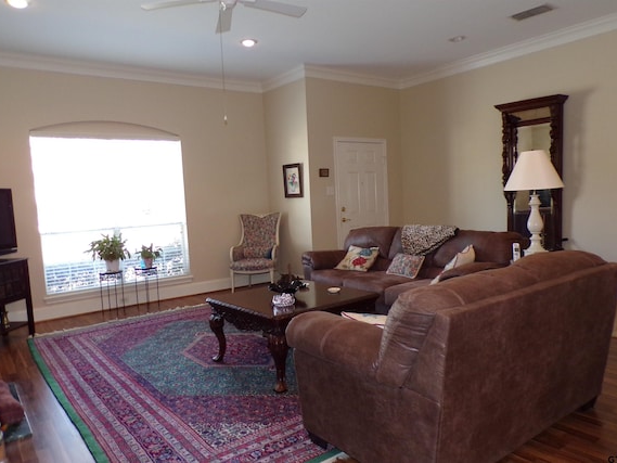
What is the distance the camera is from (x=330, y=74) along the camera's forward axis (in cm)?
572

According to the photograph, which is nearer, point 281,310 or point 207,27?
point 281,310

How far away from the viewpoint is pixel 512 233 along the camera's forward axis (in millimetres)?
3753

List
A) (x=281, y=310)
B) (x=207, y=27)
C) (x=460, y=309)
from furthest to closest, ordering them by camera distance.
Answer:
(x=207, y=27) → (x=281, y=310) → (x=460, y=309)

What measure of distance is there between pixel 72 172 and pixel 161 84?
1.50m

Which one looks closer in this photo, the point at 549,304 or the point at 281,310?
the point at 549,304

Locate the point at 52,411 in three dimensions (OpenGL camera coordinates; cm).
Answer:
(-153, -107, -266)

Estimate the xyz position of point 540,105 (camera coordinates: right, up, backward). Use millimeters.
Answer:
(2482, 1347, -4905)

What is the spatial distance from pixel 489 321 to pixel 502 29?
4.06m

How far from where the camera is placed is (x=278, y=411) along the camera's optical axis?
254 centimetres

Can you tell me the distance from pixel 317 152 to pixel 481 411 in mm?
4363

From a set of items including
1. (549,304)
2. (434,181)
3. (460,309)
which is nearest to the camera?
(460,309)

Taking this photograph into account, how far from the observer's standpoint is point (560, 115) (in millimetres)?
4783

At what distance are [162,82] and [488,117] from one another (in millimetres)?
3988

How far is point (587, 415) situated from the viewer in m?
2.36

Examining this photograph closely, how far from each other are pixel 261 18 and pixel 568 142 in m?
3.39

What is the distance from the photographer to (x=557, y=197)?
4.85 meters

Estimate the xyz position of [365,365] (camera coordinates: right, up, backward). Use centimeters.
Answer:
(22, -52, -174)

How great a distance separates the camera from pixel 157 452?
2185 mm

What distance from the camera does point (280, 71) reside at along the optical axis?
5.67 meters

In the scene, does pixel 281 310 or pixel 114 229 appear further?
pixel 114 229

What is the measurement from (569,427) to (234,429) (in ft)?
5.50

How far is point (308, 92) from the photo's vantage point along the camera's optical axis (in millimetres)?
5564
